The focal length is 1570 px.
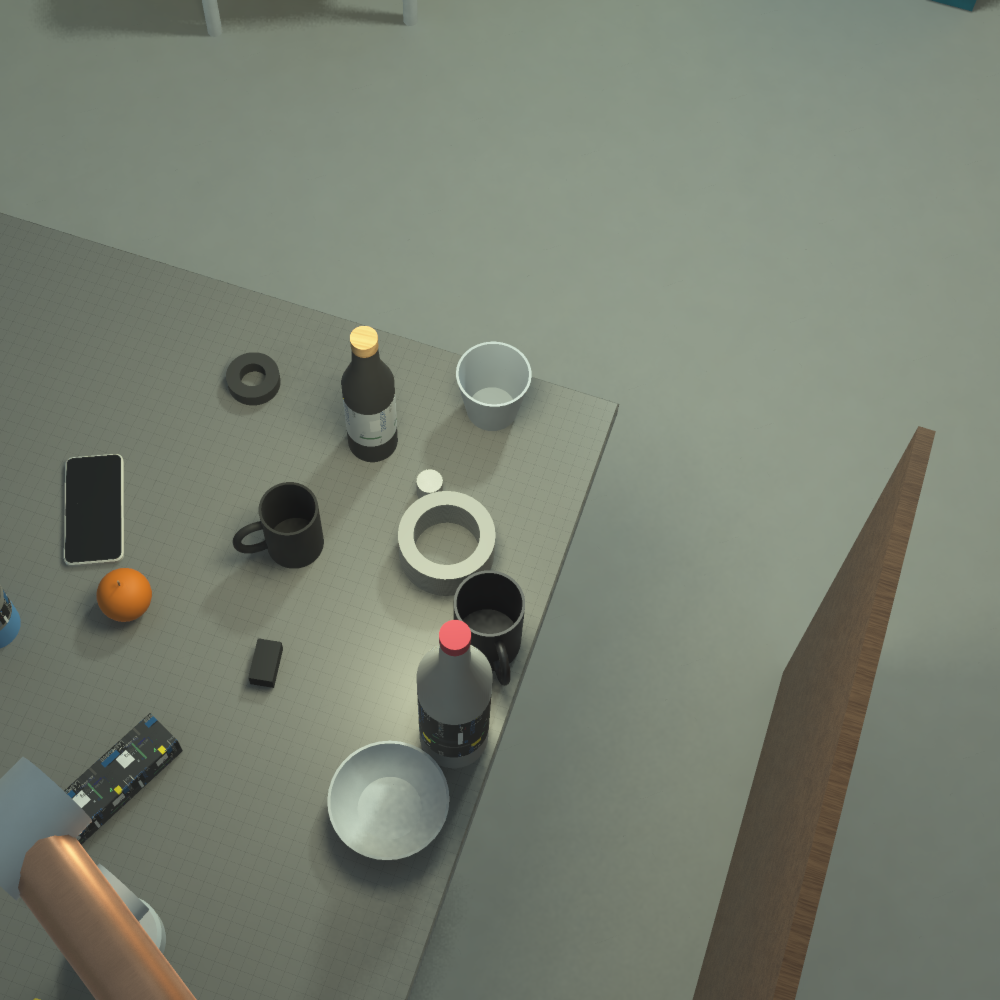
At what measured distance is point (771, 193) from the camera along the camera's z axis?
291.9 cm

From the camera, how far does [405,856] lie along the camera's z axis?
1.638m

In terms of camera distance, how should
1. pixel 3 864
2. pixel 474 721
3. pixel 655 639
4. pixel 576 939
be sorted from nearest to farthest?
pixel 3 864 < pixel 474 721 < pixel 576 939 < pixel 655 639

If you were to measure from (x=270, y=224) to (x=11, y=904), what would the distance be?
1526 millimetres

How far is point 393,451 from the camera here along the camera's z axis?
1.891 m

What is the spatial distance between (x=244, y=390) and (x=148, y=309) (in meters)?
0.183

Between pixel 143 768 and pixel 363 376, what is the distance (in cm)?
48.3

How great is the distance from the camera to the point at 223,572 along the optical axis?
1816 millimetres

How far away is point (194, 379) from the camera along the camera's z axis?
75.96 inches

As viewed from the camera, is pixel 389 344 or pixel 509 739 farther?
pixel 509 739

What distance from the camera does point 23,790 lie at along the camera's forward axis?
1068 mm

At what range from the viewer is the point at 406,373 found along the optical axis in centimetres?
194.2

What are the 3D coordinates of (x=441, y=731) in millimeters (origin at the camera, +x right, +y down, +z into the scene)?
(-60, 237, 1612)

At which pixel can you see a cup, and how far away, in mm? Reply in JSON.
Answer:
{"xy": [493, 384], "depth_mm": 1928}

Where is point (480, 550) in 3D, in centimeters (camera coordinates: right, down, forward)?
(-2.2, 5.7, 178.6)

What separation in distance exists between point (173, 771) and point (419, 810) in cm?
27.2

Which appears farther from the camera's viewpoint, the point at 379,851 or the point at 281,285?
the point at 281,285

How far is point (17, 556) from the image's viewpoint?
1.817 m
